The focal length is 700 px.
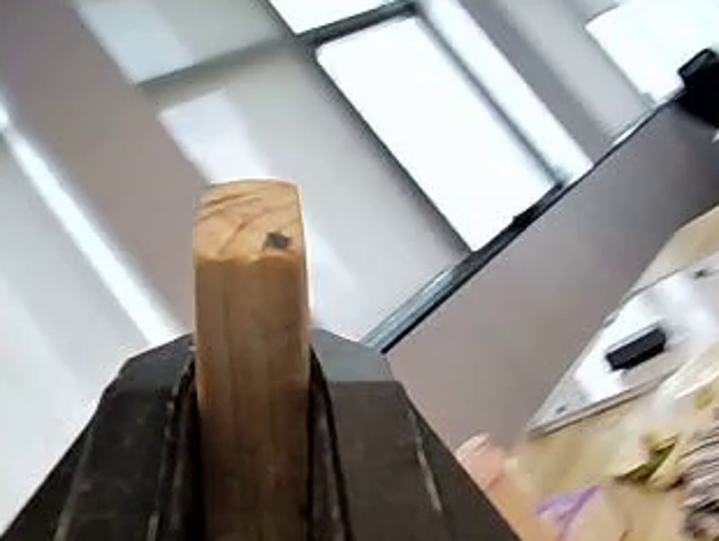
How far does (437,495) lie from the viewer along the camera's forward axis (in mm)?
64

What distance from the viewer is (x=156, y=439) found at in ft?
0.22

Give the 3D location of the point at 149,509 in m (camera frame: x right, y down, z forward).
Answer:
(-0.018, 0.021, 0.058)

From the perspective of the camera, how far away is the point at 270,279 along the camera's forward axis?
76 mm

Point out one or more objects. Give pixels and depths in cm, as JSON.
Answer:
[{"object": "wooden leg", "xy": [253, 272], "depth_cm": 7.6}]

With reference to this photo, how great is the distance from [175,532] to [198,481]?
1.6 cm

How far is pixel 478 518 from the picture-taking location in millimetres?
64

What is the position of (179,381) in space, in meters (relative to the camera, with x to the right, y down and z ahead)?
(-0.020, 0.013, 0.078)

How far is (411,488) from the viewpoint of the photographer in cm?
6.4

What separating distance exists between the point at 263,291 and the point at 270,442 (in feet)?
0.06

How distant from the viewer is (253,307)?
76 millimetres

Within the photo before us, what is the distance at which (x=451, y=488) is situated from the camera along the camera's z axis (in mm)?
65

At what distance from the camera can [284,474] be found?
7.9cm
